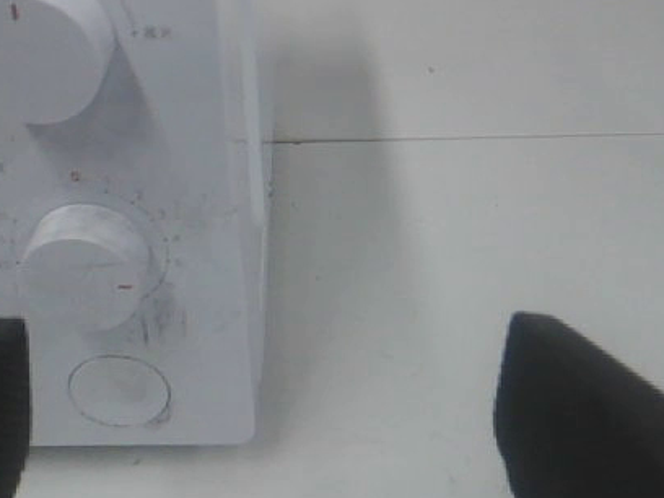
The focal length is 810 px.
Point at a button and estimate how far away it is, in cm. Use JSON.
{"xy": [119, 391], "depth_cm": 28.7}
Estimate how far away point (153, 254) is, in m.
0.255
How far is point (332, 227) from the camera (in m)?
0.448
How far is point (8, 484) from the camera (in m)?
0.111
